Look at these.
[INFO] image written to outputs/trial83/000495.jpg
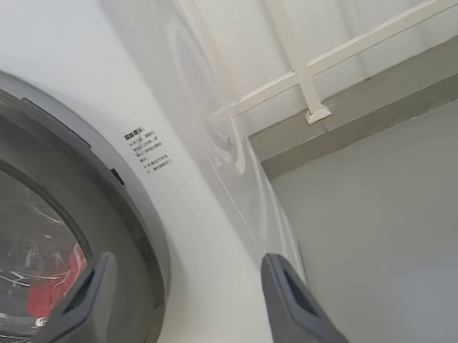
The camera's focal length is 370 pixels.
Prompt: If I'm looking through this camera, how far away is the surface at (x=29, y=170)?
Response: 0.339 m.

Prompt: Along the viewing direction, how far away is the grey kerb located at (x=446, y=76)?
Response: 1.154 m.

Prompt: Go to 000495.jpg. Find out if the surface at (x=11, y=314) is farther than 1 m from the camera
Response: No.

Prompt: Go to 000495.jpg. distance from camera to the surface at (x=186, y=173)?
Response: 0.382 m.

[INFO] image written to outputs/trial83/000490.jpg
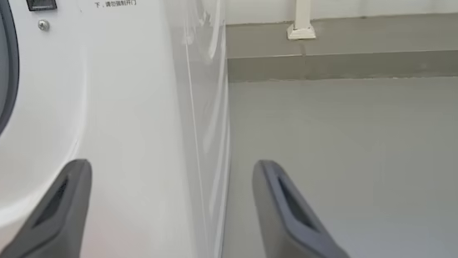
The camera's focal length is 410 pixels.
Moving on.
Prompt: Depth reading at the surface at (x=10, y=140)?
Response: 0.363 m.

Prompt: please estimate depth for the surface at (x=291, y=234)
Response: 0.086 m.

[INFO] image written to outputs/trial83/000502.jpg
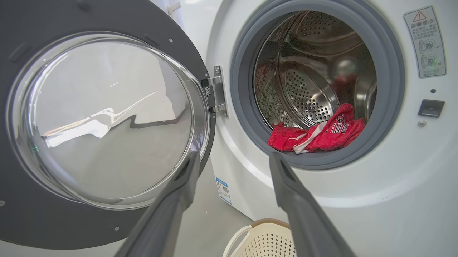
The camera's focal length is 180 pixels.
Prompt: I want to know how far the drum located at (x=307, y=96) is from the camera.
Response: 0.698 m.

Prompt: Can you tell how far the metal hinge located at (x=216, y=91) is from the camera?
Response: 0.481 m.

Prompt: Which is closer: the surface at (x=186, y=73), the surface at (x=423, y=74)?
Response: The surface at (x=423, y=74).

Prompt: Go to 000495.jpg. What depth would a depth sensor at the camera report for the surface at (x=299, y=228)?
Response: 0.985 m.

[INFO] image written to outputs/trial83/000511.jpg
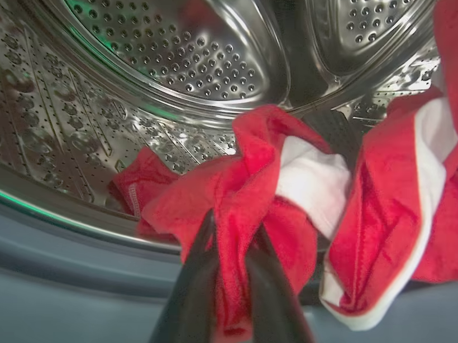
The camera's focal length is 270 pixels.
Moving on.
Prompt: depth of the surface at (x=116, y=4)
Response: 0.327 m.

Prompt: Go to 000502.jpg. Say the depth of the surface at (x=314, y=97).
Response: 0.677 m.

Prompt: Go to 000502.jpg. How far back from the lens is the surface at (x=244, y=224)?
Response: 0.647 m.

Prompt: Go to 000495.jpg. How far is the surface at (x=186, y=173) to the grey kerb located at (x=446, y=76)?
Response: 1.036 m.

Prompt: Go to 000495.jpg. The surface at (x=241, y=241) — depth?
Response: 0.423 m.

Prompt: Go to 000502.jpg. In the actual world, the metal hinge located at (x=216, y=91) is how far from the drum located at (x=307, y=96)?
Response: 0.414 m.

